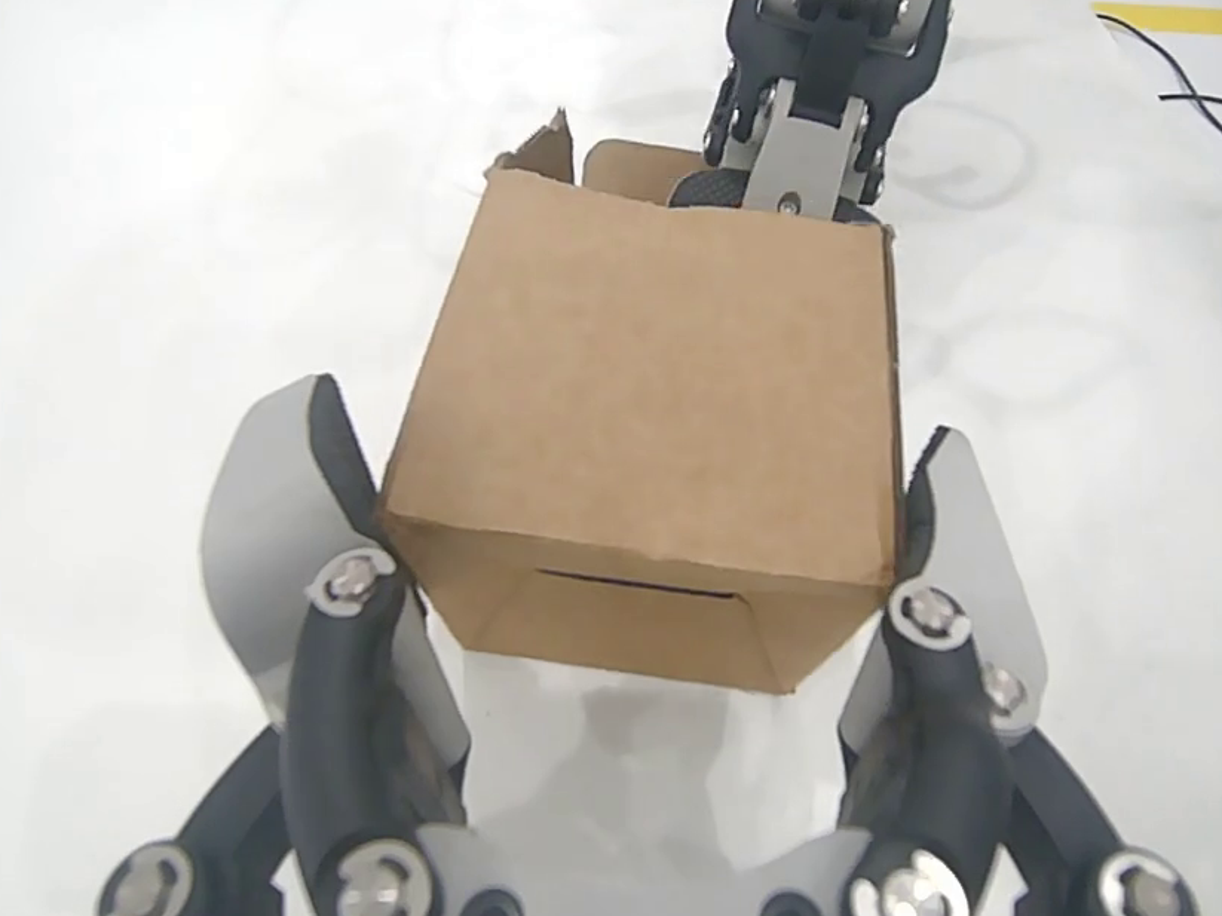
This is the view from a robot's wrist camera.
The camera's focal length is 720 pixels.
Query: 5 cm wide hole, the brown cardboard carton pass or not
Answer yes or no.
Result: no
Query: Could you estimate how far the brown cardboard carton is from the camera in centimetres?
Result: around 11.0 cm
